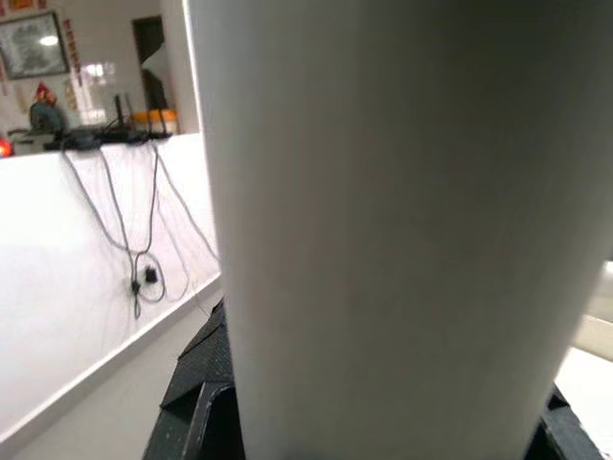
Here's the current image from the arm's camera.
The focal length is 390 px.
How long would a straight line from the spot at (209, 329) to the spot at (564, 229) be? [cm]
6.8
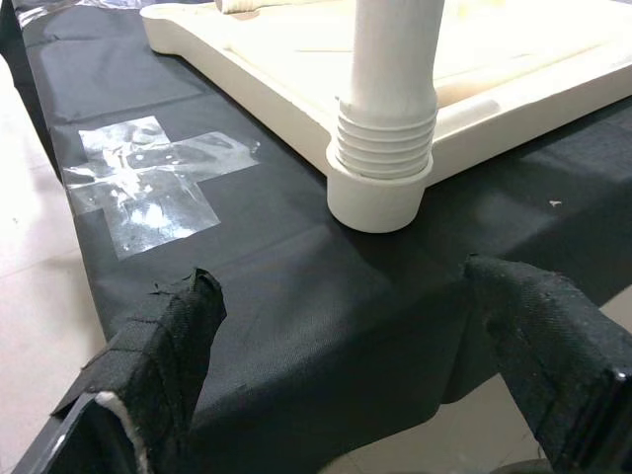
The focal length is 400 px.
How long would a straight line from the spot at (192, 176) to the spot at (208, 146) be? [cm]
3.3
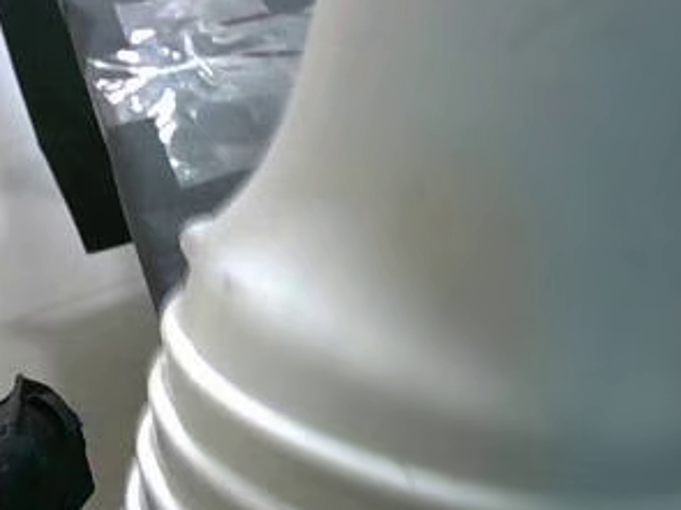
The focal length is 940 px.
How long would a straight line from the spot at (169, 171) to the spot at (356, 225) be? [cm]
18.9
